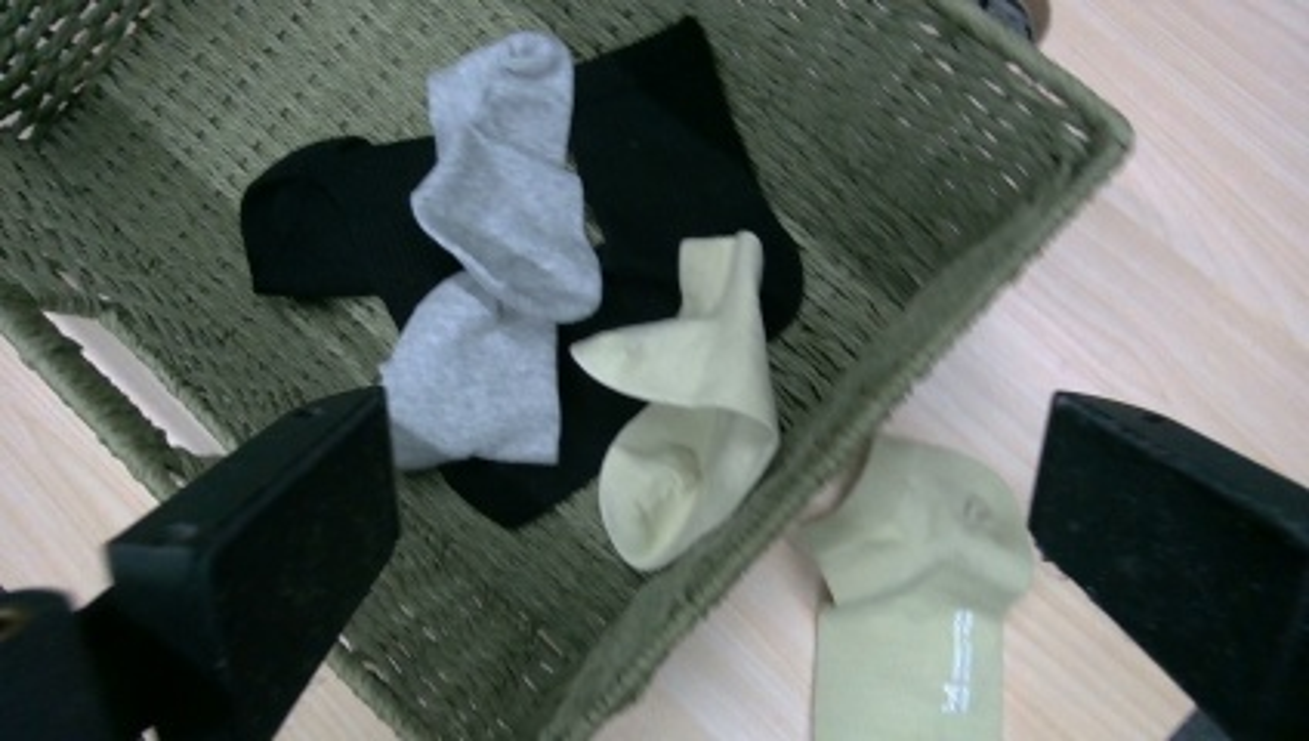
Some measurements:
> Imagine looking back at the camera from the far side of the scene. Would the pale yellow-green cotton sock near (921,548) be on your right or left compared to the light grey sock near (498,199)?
Left
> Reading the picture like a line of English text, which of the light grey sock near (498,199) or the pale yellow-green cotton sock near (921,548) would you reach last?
The pale yellow-green cotton sock
